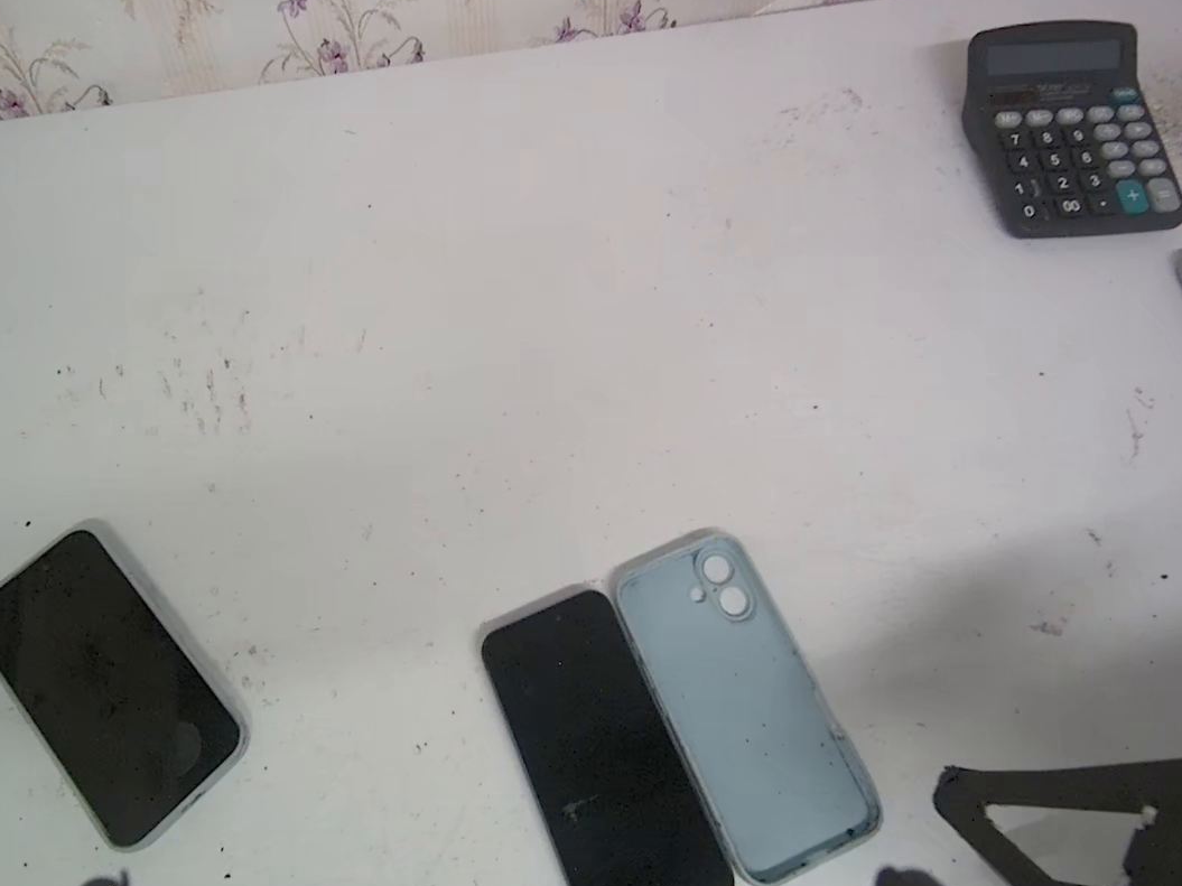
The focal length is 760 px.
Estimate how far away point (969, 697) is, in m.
0.379
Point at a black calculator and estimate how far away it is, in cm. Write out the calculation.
Location: (1053, 113)
Edges: (1033, 23), (1095, 234)
Size in the image = √((1095 - 1033)² + (234 - 23)²) = 220 px
True size ≈ 15.1 cm
Depth = focal length · true size / size in the image = 760 · 15.1 / 220 = 52.2 cm
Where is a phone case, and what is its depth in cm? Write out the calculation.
Location: (784, 785)
Edges: (676, 737), (808, 671)
Size in the image = √((808 - 676)² + (737 - 671)²) = 148 px
True size ≈ 7.5 cm
Depth = focal length · true size / size in the image = 760 · 7.5 / 148 = 38.5 cm
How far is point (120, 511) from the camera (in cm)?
41.8
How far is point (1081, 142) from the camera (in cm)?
50.5
